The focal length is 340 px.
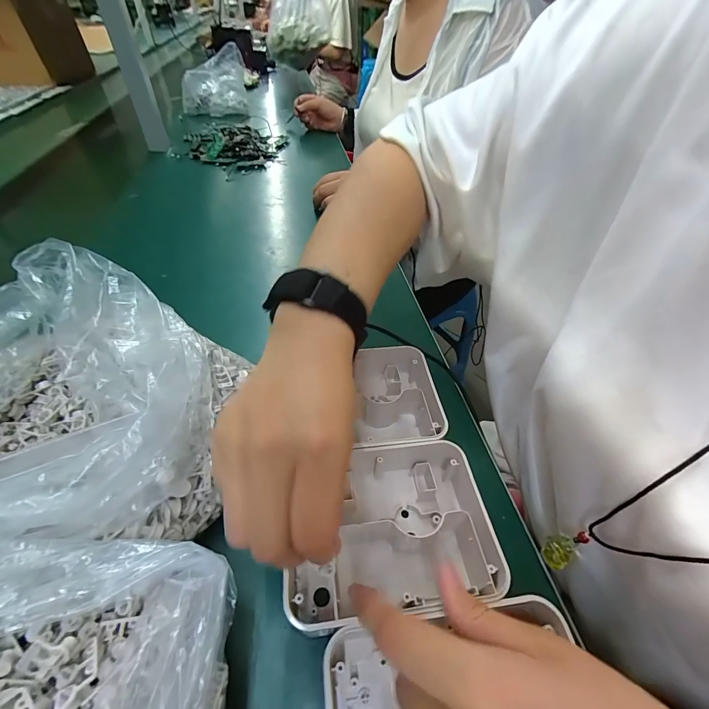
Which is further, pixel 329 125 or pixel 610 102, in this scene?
pixel 329 125

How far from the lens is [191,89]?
3.055 feet

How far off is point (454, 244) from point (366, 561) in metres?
0.253

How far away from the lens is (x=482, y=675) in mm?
119

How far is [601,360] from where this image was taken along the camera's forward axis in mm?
174

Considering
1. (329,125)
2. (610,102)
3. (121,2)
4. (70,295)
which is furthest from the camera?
(329,125)

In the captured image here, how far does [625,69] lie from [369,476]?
0.278 metres

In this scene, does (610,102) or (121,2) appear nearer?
(610,102)

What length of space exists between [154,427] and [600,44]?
29.0 cm

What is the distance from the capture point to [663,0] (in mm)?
143

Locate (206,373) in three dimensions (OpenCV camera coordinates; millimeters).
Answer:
(-108, 14, 250)

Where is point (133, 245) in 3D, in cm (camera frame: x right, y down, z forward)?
(-51.1, -25.3, 79.7)

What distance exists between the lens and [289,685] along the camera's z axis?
0.629ft

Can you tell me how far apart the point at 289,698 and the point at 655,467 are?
222mm

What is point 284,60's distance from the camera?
136.6 cm

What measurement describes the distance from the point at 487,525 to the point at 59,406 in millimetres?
312

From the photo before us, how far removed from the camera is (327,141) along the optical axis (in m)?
0.927

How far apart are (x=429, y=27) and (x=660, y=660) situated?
2.647 ft

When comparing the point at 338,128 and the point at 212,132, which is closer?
the point at 212,132

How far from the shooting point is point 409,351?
1.045 ft

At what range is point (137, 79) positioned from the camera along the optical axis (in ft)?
2.616

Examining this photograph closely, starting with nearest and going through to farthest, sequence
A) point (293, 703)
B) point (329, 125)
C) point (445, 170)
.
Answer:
point (293, 703) → point (445, 170) → point (329, 125)

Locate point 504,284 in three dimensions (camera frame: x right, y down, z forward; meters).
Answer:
(0.106, -0.050, 0.242)
